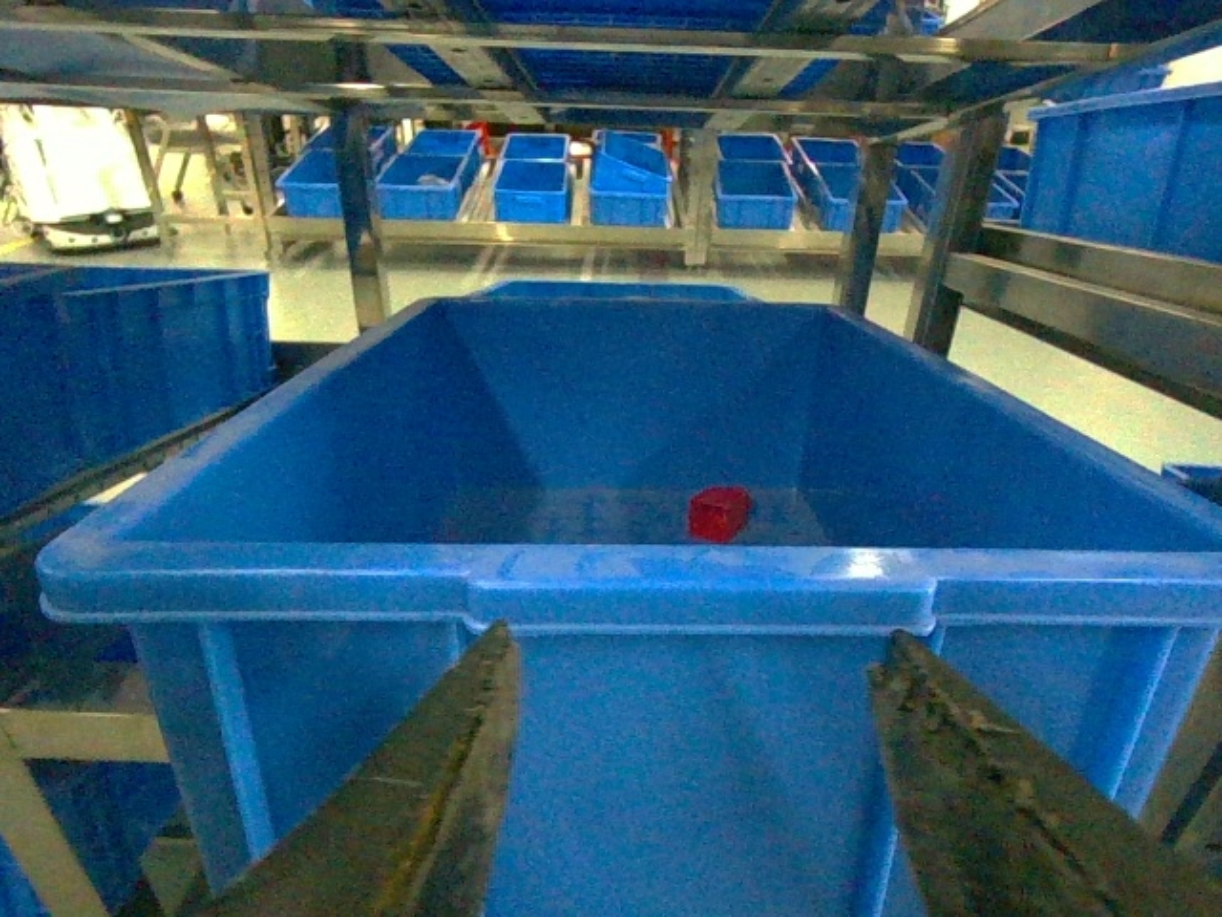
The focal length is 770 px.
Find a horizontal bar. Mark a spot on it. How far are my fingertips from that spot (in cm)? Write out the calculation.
Where the fingertips would meet: pixel (694, 646), depth ≈ 10.1 cm
Horizontal bar: pixel (1165, 344), depth ≈ 58.8 cm
Ahead = object depth - fingertip depth = 58.8 - 10.1 = 48.7 cm
Right of the fingertips ≈ 40.8 cm
Down from the fingertips ≈ -12.2 cm
Straight-line distance = √(ahead² + right² + down²) = √(48.7² + 40.8² + (-12.2)²) = 64.7 cm
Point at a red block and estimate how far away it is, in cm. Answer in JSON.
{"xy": [718, 511], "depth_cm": 58.7}
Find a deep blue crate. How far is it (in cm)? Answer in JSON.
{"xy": [697, 774], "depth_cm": 22.5}
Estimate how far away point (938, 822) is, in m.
0.083
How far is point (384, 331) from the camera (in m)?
0.498
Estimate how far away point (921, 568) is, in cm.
20.3
